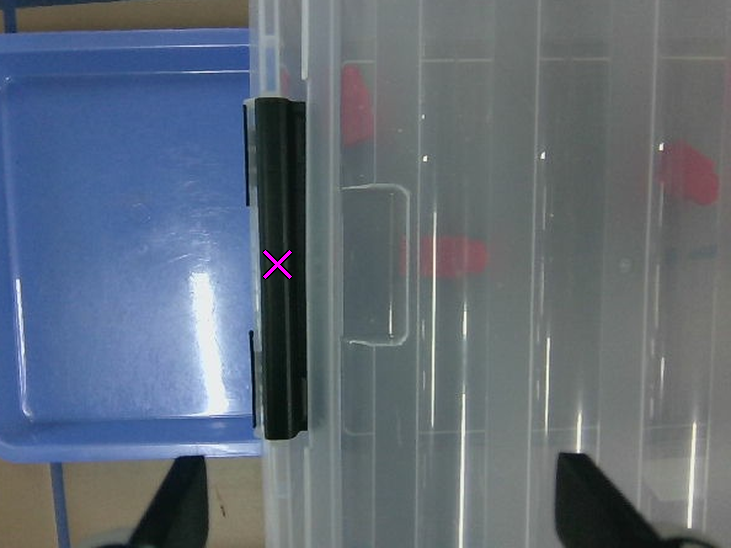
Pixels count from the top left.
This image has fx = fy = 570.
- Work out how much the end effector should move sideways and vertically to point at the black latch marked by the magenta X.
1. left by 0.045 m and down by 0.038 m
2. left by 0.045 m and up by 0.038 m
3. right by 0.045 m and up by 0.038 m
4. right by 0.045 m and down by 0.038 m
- 2
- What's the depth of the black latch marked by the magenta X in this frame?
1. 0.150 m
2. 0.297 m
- 2
